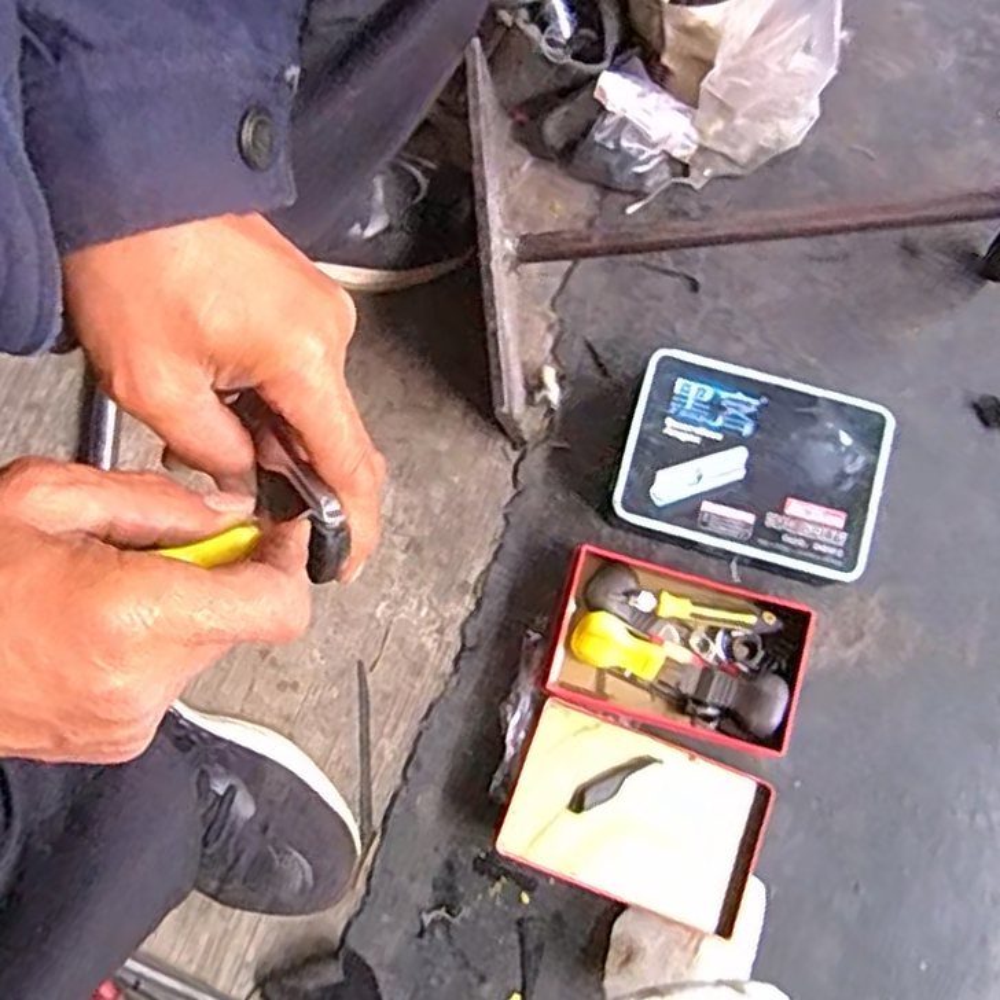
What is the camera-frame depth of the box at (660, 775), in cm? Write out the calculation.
Edge pixels: (705, 578), (615, 902)
Actual size across the line of sight ≈ 21.7 cm
Apparent size = √((705 - 615)² + (902 - 578)²) = 336 px
Focal length ≈ 910 px
Depth = focal length · actual size / apparent size = 910 · 21.7 / 336 = 58.8 cm
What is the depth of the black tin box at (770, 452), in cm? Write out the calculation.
Edge pixels: (628, 430), (881, 499)
Actual size across the line of sight ≈ 17.3 cm
Apparent size = √((881 - 628)² + (499 - 430)²) = 262 px
Depth = focal length · actual size / apparent size = 910 · 17.3 / 262 = 60.1 cm
